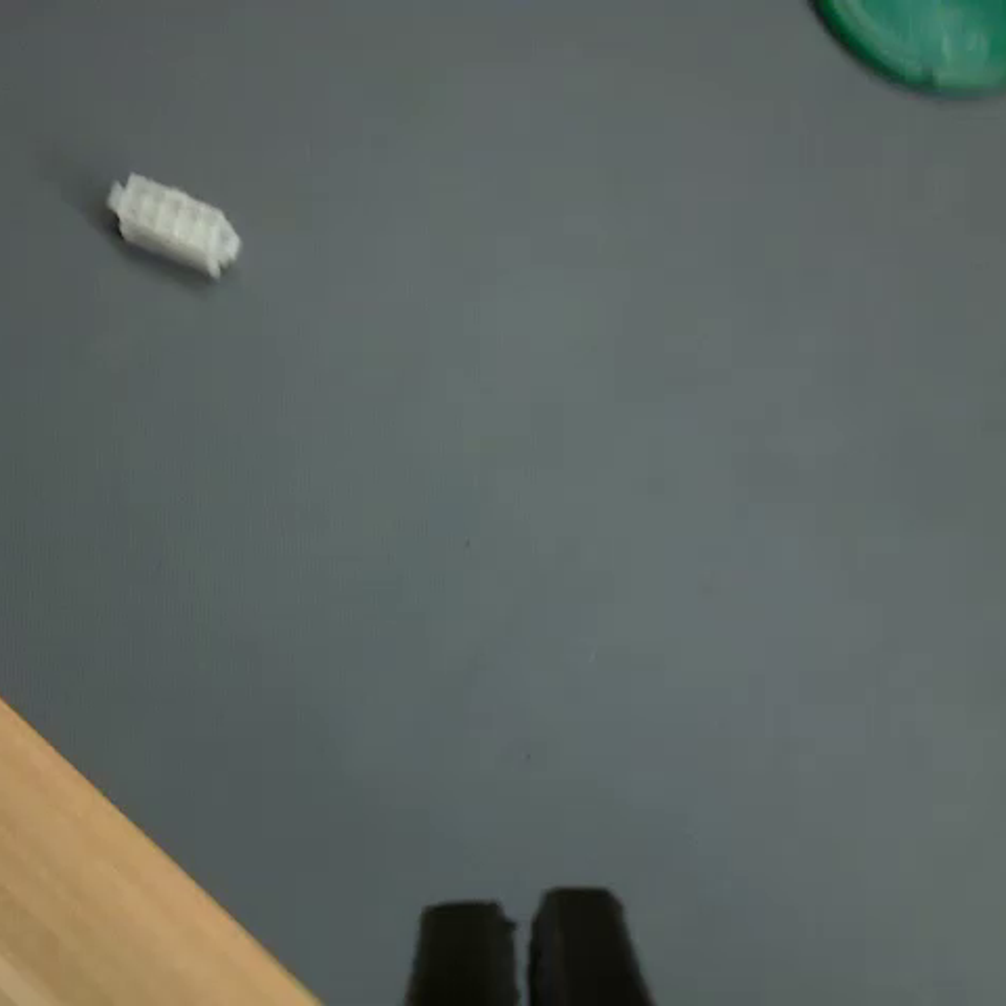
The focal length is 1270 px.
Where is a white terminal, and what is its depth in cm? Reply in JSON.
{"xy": [162, 219], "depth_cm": 31.1}
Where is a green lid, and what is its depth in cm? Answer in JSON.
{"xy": [931, 42], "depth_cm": 35.1}
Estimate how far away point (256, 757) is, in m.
0.32
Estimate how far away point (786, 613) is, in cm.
34.5
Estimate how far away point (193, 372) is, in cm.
32.2
